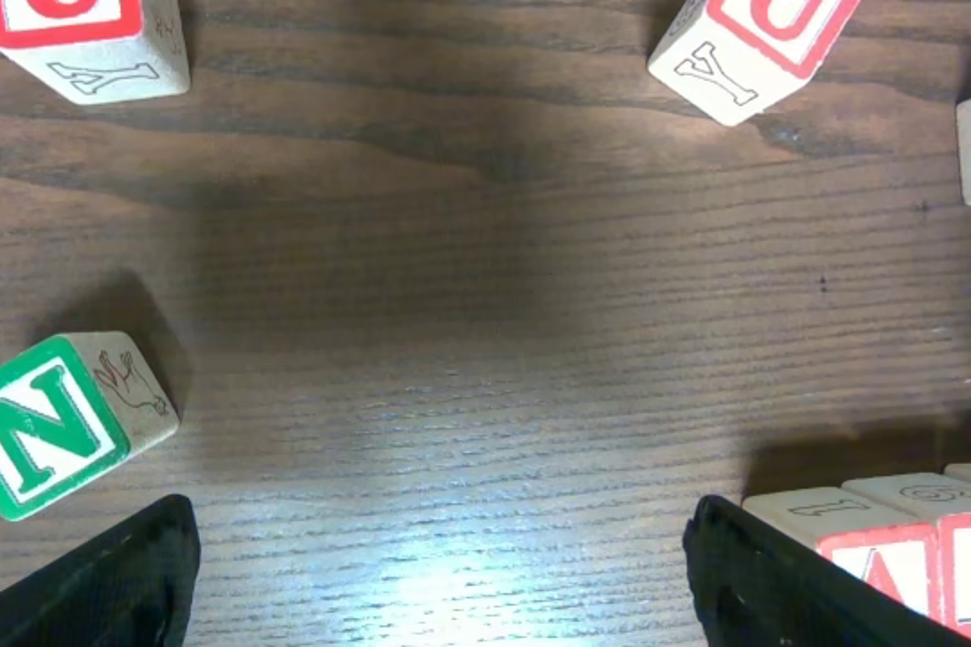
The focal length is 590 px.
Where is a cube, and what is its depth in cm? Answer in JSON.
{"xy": [743, 47], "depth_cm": 13.2}
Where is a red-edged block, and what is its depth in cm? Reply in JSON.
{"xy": [946, 502], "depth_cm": 14.5}
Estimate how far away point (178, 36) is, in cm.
14.5
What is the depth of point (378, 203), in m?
0.154
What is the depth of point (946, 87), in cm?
16.8
